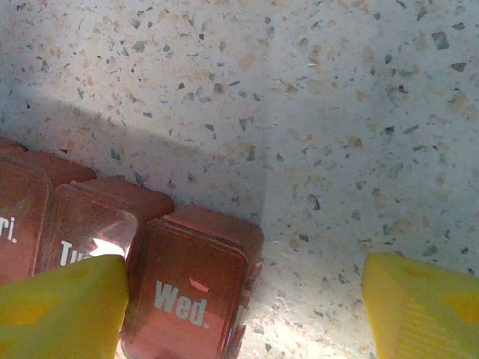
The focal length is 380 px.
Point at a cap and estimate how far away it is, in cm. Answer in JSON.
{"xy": [11, 184], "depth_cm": 10.3}
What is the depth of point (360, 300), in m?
0.101
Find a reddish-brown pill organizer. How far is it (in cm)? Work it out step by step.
Position in the image: (194, 263)
Edges: (129, 279), (251, 289)
Apparent size = √((251 - 129)² + (289 - 279)²) = 122 px
Actual size ≈ 3.1 cm
Depth = focal length × actual size / apparent size = 380 × 3.1 / 122 = 9.7 cm
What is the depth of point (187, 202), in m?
0.114
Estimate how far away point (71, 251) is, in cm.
9.8
